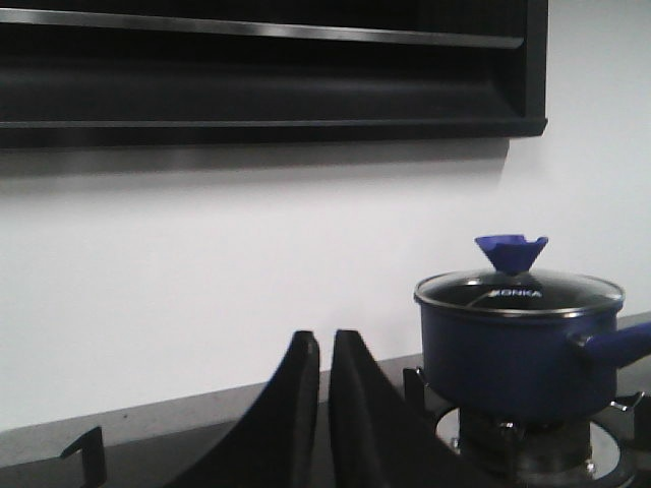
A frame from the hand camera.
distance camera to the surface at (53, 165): 21.5in
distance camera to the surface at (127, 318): 23.0in
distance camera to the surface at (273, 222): 24.9in
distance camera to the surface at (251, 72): 22.6in
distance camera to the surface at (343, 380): 3.5in
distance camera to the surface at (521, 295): 15.1in
